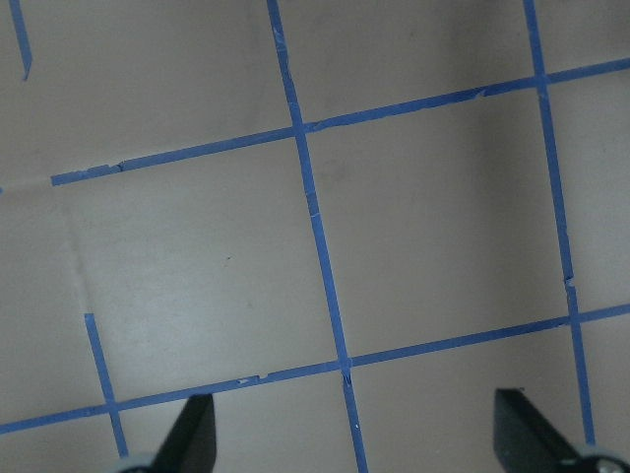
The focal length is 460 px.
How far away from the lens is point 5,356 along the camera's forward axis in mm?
471

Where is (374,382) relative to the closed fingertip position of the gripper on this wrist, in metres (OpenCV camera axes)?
(0.048, 0.093, 0.313)

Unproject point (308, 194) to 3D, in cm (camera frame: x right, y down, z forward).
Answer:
(-0.8, -4.1, 45.2)

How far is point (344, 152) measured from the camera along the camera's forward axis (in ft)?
1.467

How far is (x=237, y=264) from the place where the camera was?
1.508 feet

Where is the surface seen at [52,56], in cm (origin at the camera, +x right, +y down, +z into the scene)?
(-25.5, -17.3, 43.8)

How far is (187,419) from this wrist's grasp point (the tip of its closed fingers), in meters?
0.058

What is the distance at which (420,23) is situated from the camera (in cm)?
43.3

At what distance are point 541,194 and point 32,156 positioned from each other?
0.502 meters

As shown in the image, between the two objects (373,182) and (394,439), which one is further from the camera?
(394,439)

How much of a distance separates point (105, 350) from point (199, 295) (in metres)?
0.114

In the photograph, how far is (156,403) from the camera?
0.476 meters

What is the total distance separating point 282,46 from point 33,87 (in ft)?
0.800

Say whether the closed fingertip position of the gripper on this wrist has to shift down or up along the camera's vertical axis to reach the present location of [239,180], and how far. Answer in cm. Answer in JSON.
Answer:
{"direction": "up", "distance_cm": 11.2}

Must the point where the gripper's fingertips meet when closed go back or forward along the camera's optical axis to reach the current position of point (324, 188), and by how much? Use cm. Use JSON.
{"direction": "forward", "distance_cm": 29.1}

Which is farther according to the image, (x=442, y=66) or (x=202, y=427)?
(x=442, y=66)

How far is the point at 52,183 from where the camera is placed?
451 mm

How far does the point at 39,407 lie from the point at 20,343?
2.80 inches

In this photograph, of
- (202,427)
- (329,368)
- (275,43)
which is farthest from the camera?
(329,368)

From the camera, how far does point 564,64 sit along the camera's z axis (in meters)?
0.437

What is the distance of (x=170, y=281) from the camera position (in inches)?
18.18

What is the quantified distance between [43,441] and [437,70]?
554mm

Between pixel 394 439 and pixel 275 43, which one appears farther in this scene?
pixel 394 439

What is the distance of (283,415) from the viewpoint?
0.477 m

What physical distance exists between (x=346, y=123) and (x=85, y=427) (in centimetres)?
41.3

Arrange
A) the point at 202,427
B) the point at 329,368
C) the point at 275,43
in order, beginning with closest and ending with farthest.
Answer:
the point at 202,427 → the point at 275,43 → the point at 329,368

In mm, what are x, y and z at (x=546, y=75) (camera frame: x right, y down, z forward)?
(220, -155, 438)
